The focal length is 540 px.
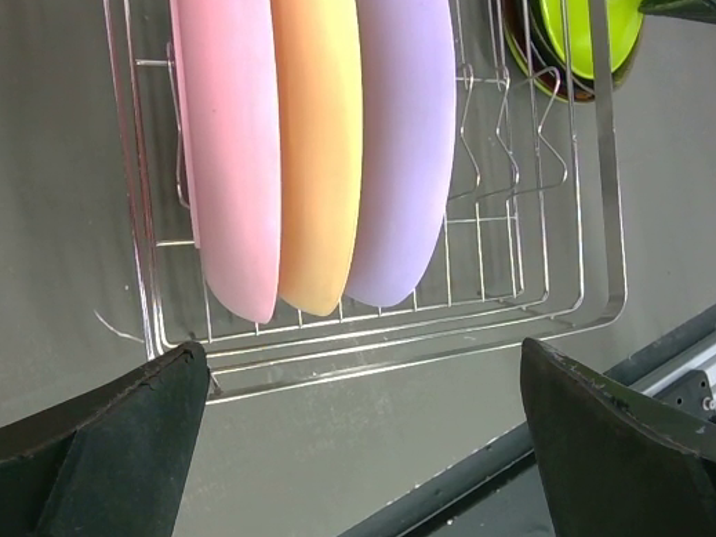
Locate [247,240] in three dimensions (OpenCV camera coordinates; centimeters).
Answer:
(-3.9, -1.0, 19.1)

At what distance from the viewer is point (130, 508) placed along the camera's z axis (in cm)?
10.0

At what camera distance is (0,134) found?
31.4 centimetres

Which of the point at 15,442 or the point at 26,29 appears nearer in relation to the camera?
the point at 15,442

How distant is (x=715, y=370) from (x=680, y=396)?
74mm

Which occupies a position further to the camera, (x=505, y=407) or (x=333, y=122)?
(x=505, y=407)

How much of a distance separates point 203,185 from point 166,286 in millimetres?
178

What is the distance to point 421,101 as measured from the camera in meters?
0.196

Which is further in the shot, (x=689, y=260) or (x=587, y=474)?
(x=689, y=260)

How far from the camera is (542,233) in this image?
47.1 cm

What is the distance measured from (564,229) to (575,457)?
415 mm

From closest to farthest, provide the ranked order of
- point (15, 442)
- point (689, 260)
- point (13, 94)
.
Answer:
point (15, 442) < point (13, 94) < point (689, 260)

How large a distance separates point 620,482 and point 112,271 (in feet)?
1.048

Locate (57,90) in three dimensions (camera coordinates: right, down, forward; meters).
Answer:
(-0.182, -0.108, 0.326)

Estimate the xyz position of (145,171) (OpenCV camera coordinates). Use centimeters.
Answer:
(-13.5, -6.1, 34.2)

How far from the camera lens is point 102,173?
1.101ft

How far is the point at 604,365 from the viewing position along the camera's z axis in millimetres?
512

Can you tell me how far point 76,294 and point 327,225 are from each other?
0.686 feet

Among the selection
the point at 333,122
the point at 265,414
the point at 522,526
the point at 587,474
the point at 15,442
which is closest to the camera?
the point at 15,442

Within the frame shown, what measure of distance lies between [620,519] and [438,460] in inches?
14.38

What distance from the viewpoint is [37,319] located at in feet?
1.048

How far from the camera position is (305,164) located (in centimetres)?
19.0

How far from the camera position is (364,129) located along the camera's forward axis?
0.208m
